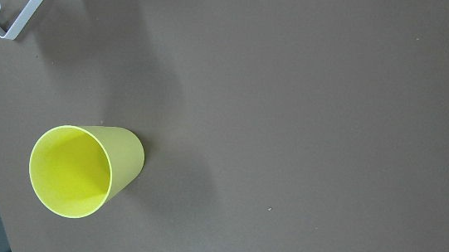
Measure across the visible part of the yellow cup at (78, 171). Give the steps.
Actual size ~ 9.7 cm
Endpoints: (29, 171), (139, 173)
Size in pixels = sqrt((139 - 29)**2 + (173 - 171)**2) = 110 px
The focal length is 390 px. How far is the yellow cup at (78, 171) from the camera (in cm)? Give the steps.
Distance = focal length * actual size / size in pixels = 390 * 9.7 / 110 = 34.4 cm
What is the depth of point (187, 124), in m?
0.375
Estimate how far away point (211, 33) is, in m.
0.364
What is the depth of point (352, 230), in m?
0.347
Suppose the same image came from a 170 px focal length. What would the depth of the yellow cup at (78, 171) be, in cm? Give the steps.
Distance = focal length * actual size / size in pixels = 170 * 9.7 / 110 = 15.0 cm
